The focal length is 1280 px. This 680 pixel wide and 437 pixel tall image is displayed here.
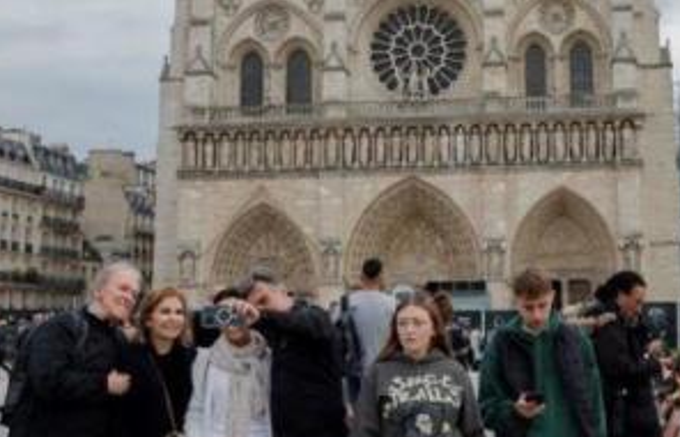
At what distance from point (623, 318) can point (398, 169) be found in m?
34.5

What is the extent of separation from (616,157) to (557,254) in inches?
151

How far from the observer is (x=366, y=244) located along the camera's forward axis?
41.9 meters

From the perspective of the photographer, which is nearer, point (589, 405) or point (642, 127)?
point (589, 405)

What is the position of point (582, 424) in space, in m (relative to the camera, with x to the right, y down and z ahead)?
(1.03, 0.87, 5.46)

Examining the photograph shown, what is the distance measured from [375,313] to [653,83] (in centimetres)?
3520

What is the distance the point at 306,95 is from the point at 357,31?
2867 mm

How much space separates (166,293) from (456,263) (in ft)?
120

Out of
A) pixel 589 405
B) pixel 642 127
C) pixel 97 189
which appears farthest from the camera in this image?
pixel 97 189

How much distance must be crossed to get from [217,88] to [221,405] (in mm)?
38229

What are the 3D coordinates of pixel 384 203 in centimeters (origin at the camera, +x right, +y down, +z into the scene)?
(147, -49, 4196)

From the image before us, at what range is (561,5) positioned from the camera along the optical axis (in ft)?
137

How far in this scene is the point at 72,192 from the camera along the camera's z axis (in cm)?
6835

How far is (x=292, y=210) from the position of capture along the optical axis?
42.2m

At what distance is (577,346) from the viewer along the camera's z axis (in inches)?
219

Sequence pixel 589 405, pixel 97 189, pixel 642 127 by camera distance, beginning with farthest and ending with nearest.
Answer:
1. pixel 97 189
2. pixel 642 127
3. pixel 589 405

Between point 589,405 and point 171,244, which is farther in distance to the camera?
point 171,244

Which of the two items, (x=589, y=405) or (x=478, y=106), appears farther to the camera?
(x=478, y=106)

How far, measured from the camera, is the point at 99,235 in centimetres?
6612

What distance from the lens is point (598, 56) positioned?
41445 millimetres

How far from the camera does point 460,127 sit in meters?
41.4

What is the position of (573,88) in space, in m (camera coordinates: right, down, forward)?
(7.73, -4.29, 41.97)

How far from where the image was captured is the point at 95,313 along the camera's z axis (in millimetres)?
5290
